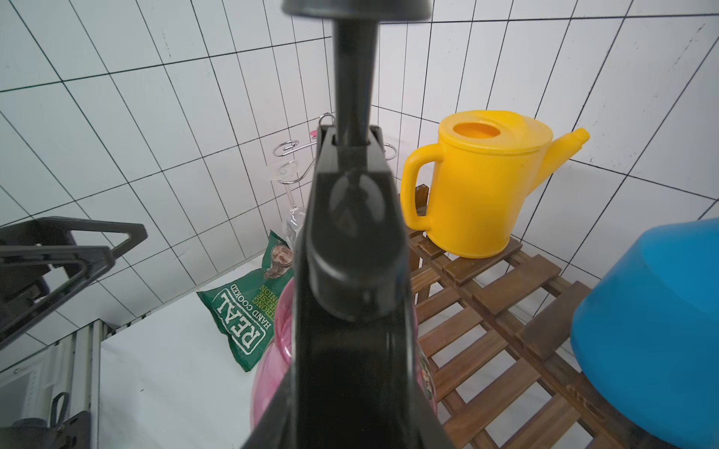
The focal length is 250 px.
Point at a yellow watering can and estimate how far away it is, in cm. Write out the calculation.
Location: (495, 155)
Edges: (439, 133), (524, 199)
Size in pixels = sqrt((524 - 439)**2 + (199 - 133)**2) = 108 px
Actual size ~ 9.9 cm
Distance from the camera = focal length * actual size / size in pixels = 250 * 9.9 / 108 = 22.9 cm
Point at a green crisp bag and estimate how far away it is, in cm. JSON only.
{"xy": [240, 303], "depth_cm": 51.7}
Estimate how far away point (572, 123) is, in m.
0.362
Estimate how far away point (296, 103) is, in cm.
65.0
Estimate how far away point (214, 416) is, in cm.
42.1
